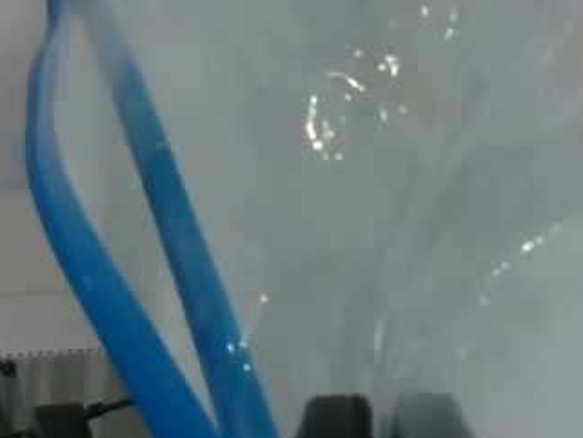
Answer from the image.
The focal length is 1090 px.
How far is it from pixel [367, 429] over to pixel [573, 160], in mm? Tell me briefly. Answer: Roughly 198 millimeters.
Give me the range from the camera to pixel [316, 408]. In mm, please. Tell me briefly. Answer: Estimated at 113 millimeters.
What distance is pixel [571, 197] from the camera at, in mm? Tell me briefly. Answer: Depth: 288 millimeters.
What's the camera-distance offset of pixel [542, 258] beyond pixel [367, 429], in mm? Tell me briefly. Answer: Approximately 189 millimeters.
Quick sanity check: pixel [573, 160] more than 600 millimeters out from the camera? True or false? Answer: False
